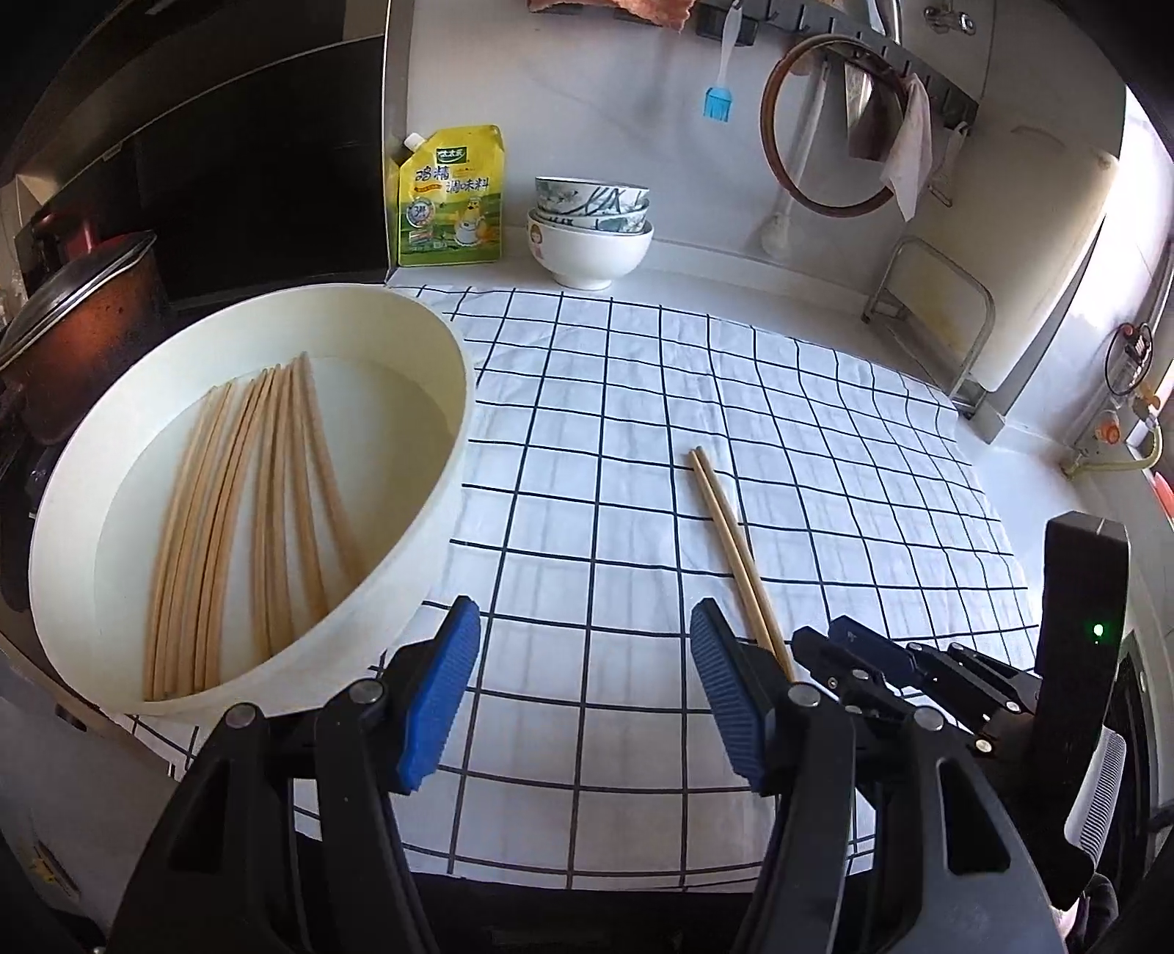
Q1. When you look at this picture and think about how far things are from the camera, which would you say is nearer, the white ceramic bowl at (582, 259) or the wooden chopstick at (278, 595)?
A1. The wooden chopstick.

